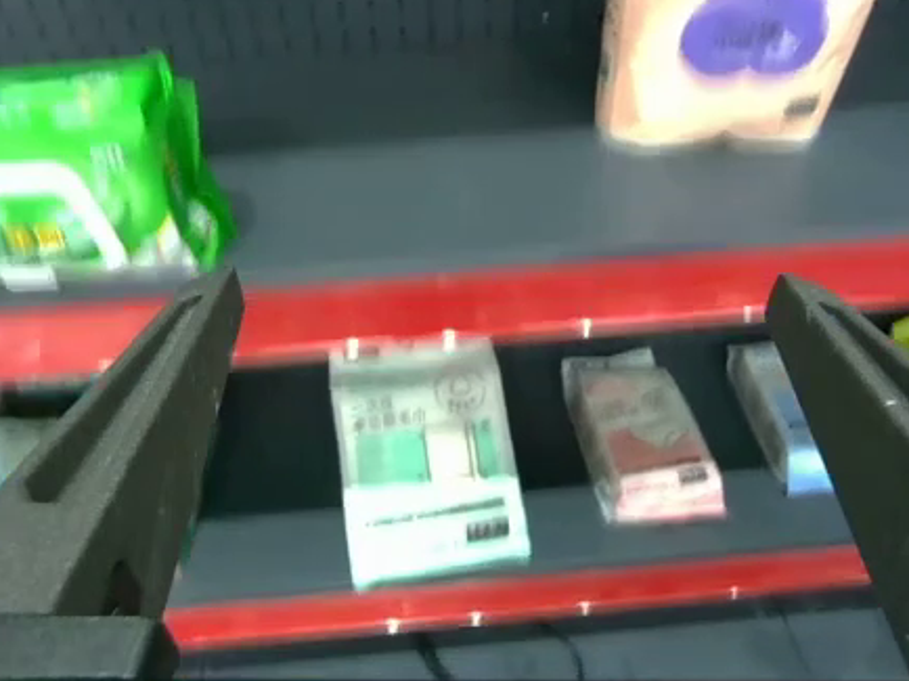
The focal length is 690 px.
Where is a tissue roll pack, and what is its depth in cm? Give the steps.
Location: (736, 13)
Endpoints: (604, 41), (855, 41)
Span in the image = 855 - 604 = 251 px
True span ≈ 14.7 cm
Distance from the camera = focal length * true span / span in the image = 690 * 14.7 / 251 = 40.4 cm
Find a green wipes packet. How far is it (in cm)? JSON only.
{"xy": [19, 177], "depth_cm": 34.0}
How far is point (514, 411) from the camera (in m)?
0.808
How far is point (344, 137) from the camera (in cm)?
50.5
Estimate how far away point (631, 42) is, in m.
0.420
